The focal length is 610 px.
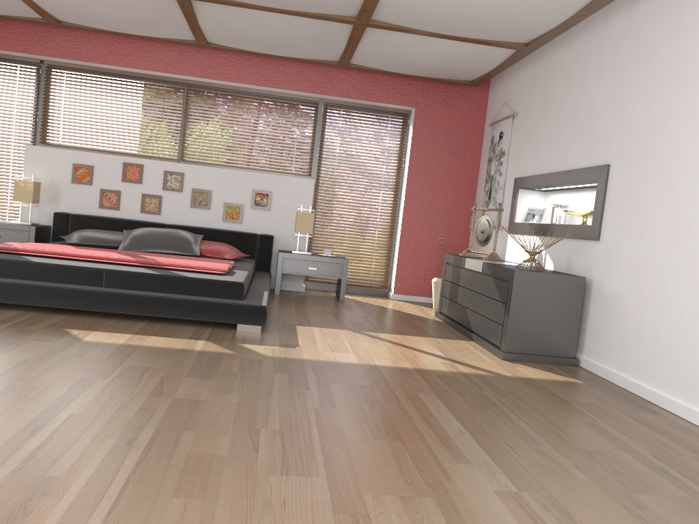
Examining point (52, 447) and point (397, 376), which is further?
point (397, 376)

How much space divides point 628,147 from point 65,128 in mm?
5380

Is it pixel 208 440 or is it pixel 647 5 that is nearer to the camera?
pixel 208 440

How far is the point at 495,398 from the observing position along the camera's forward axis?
3.03m

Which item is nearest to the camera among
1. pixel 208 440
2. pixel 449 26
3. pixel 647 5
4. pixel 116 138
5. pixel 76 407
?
pixel 208 440

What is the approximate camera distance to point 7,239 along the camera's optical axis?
5661 mm

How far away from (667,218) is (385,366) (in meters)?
1.78

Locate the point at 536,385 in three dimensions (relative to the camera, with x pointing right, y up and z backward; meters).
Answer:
(1.06, -0.70, -3.42)

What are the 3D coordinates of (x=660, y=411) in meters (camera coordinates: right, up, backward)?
(1.61, -0.78, -3.14)

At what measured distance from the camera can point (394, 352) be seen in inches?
153

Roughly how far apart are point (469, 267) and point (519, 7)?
1.96m

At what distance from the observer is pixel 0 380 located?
246 centimetres

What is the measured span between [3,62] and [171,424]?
18.5 ft

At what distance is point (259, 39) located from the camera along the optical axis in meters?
5.38

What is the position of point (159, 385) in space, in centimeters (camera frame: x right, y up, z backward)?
(-83, -54, -263)

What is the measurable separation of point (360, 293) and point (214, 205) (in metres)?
1.88

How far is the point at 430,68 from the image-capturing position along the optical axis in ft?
18.8

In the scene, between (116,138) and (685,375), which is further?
(116,138)

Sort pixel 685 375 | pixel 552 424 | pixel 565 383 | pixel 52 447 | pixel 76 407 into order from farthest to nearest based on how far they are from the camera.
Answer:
pixel 565 383, pixel 685 375, pixel 552 424, pixel 76 407, pixel 52 447

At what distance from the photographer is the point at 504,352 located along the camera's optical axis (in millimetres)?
4037

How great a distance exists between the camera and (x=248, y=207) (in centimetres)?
633

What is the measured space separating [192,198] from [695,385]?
4821 millimetres

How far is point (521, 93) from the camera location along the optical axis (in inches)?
225
